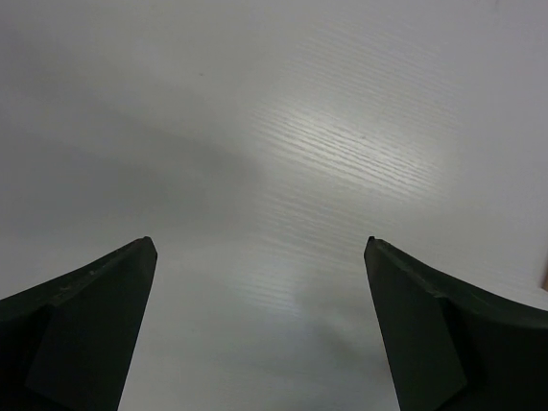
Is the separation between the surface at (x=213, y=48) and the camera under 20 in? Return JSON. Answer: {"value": true}
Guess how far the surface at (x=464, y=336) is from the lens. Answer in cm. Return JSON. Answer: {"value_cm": 7.1}
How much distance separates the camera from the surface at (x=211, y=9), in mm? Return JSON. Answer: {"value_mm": 222}
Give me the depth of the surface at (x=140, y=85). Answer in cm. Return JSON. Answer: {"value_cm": 22.6}
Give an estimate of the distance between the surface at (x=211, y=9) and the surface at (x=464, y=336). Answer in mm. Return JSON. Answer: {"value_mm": 220}
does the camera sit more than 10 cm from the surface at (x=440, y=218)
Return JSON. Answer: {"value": true}
